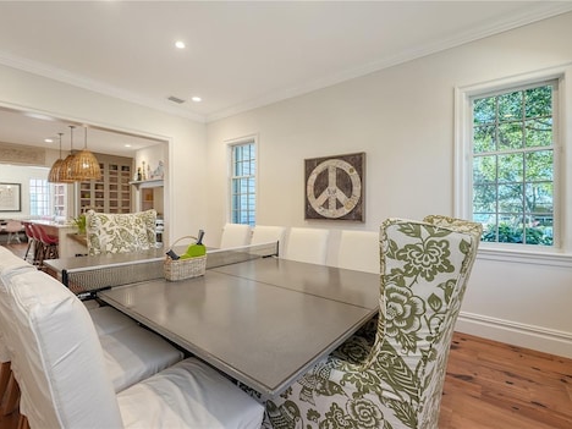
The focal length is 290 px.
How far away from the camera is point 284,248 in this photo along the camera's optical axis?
290cm

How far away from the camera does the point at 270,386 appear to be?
0.77 meters

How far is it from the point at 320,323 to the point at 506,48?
2917mm

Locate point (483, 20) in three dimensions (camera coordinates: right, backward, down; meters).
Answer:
(1.69, -2.51, -1.67)

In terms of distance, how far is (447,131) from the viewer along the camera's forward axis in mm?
2802

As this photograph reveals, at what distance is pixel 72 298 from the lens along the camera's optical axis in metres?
0.72

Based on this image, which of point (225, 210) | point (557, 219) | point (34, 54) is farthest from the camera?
point (225, 210)

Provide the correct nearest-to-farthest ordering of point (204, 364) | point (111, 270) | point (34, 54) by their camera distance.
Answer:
point (204, 364), point (111, 270), point (34, 54)

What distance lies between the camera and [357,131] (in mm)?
3395

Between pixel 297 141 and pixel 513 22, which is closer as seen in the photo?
pixel 513 22

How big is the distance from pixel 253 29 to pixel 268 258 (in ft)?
6.85

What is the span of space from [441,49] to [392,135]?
882mm

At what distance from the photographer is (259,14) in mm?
2457

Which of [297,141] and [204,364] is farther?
[297,141]

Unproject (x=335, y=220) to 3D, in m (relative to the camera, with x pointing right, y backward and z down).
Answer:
(0.60, -3.56, 0.07)

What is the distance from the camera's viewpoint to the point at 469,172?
9.03ft

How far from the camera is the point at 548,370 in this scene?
2.13 m

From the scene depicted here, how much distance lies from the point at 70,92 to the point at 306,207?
322 cm

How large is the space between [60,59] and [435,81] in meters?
3.94

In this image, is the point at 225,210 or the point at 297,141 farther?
the point at 225,210

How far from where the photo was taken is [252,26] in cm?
262

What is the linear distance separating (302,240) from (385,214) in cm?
107

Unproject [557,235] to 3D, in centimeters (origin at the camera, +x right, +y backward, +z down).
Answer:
(224, -242, 17)
